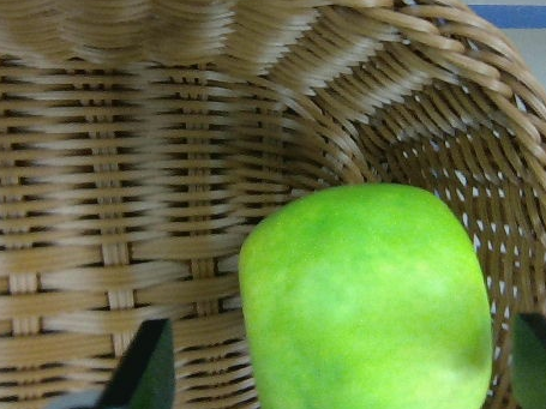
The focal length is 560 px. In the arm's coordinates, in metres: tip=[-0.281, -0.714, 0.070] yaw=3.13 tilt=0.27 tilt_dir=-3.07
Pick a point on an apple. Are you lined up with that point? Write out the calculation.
Apple: at (365, 305)
Where the gripper would land: (338, 329)
Offset right in the image ≈ 0.002 m
Offset up in the image ≈ 0.013 m
Image right, in the arm's axes = (cos(yaw), sin(yaw)) = (cos(3.13), sin(3.13)) = (-1.000, 0.012)
Image up, in the arm's axes = (-sin(yaw), cos(yaw)) = (-0.012, -1.000)
Move = offset right × image right + offset up × image up = 0.002 × (-1.000, 0.012) + 0.013 × (-0.012, -1.000) = (-0.002, -0.013) m
Goal = tip + move = (-0.281, -0.714) + (-0.002, -0.013) = (-0.283, -0.727) m
Distance to move = √((-0.002)² + (-0.013)²) = 0.013 m
Lined up (within 0.02 m)? 0.013 < 0.02, so yes
